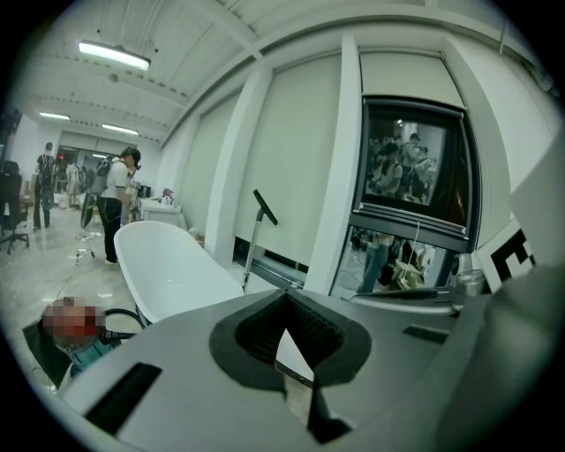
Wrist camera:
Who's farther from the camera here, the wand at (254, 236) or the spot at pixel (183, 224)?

The spot at pixel (183, 224).

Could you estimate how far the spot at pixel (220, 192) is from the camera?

About 103.8 cm.

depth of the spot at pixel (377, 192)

About 68.4 cm.

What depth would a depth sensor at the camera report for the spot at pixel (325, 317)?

About 5.9 cm.

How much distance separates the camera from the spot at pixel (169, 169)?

About 223.5 cm.

